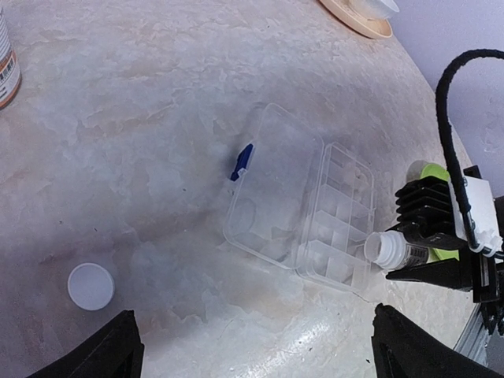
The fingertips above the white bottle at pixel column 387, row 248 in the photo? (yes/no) No.
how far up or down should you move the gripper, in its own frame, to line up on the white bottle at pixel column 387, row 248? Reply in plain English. In the tool frame, the vertical correction needed to align with the white bottle at pixel column 387, row 248 is 4.2 cm down.
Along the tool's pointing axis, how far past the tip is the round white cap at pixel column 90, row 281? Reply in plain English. In the pointing direction, the distance still to close between the jaws and the round white cap at pixel column 90, row 281 is 3.8 cm.
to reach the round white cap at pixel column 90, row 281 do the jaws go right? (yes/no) no
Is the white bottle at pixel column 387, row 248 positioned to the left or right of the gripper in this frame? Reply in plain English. The white bottle at pixel column 387, row 248 is positioned to the gripper's right.
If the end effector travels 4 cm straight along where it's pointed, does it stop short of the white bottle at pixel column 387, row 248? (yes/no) yes
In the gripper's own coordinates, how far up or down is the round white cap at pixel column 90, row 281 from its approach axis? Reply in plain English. In gripper coordinates, the vertical correction needed to align with the round white cap at pixel column 90, row 281 is 2.1 cm down.
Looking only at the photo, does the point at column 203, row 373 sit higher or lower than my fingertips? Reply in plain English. In the photo, the point at column 203, row 373 appears lower than the fingertips.
